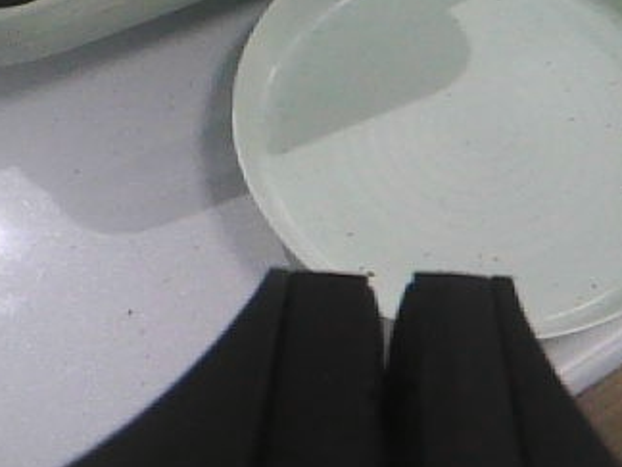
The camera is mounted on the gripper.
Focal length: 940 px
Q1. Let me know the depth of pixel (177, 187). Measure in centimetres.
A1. Around 35.1 cm.

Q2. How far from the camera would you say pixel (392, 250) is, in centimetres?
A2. Around 33.3 cm.

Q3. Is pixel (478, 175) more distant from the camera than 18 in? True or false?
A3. False.

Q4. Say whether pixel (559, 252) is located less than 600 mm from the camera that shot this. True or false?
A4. True.

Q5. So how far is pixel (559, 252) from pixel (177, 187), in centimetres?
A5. Around 14.1 cm.

